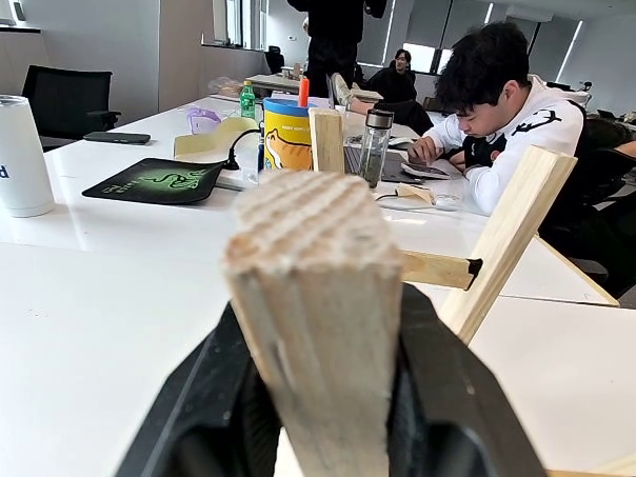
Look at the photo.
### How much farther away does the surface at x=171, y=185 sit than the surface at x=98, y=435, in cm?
47.7

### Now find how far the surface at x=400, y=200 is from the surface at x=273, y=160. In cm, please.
37.9

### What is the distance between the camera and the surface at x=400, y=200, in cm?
78.9

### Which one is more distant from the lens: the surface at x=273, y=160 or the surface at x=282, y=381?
surface at x=273, y=160

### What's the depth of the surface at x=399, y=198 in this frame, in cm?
80.4

